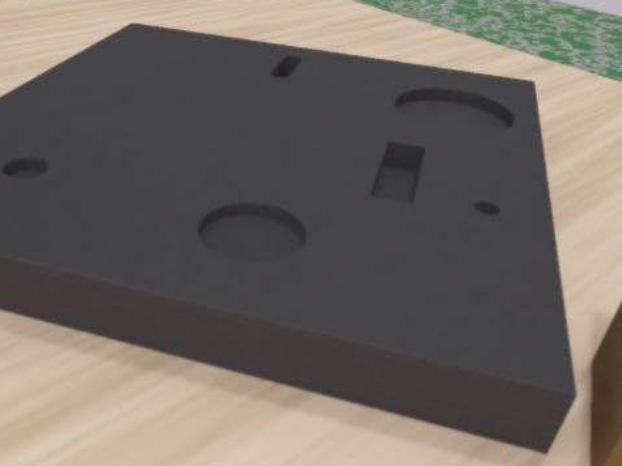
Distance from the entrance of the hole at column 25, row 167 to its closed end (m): 0.005 m
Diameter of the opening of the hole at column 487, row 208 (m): 0.008 m
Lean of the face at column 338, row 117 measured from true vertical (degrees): 90°
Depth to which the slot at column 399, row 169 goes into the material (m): 0.010 m
